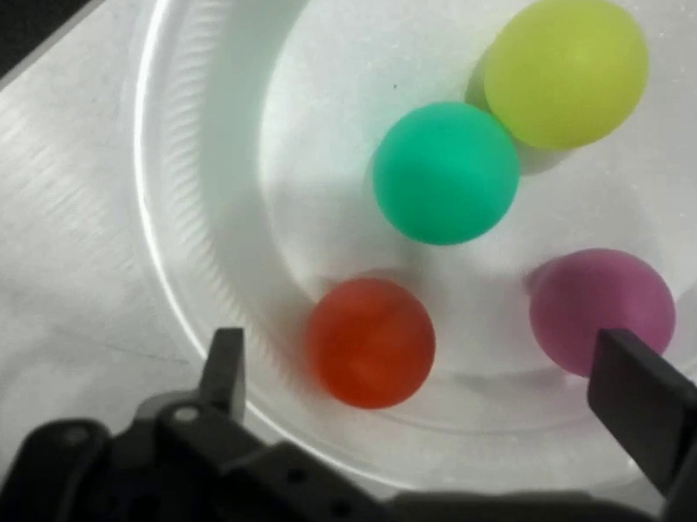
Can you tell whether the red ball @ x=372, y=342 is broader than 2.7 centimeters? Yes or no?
yes
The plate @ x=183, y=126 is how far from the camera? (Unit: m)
0.178 meters
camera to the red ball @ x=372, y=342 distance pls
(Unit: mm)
188 millimeters
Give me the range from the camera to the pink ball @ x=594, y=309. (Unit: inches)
7.1 inches
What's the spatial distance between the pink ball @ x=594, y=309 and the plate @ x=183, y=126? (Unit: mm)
126 millimeters
